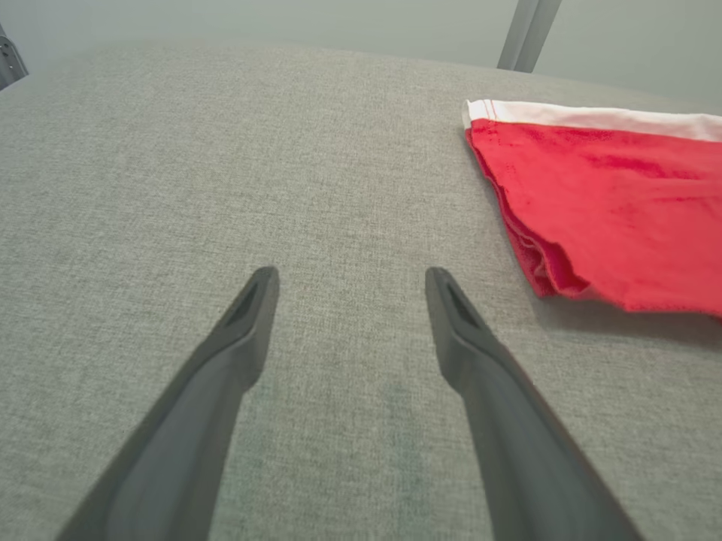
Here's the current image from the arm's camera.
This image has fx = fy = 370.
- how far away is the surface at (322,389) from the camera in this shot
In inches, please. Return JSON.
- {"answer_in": 5.3}
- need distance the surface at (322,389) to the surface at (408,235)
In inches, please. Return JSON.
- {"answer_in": 3.4}
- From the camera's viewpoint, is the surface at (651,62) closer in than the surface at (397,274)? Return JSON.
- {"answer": false}
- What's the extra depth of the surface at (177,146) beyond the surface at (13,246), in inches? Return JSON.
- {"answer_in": 2.2}
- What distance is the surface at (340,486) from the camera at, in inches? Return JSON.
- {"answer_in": 4.7}
